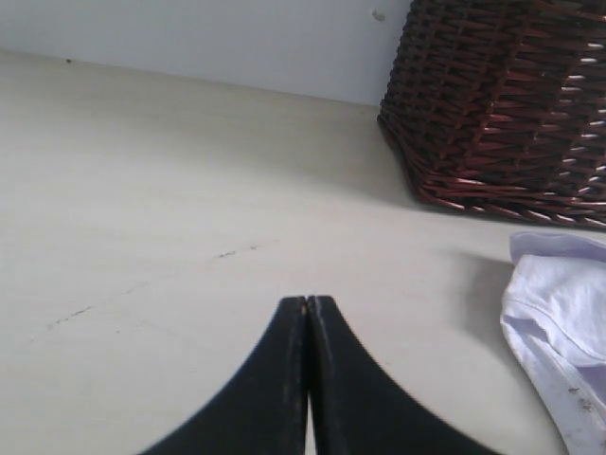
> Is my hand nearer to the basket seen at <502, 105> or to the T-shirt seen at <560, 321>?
T-shirt
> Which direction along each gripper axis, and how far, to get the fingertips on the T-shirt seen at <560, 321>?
right by 7.8 inches; down by 5.4 inches; forward by 8.1 inches
